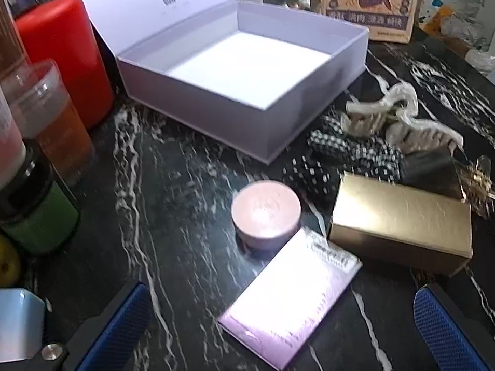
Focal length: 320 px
If the photo is flipped horizontally, on which side of the red canister at (54, 29) would the pink round compact at (265, 209) appear: right or left?
Options: left | right
-> left
Would a block dropped immediately to the image-left of the pink round compact at (265, 209) crowd the space between the pink round compact at (265, 209) and the red canister at (54, 29)?
Options: yes | no
-> yes
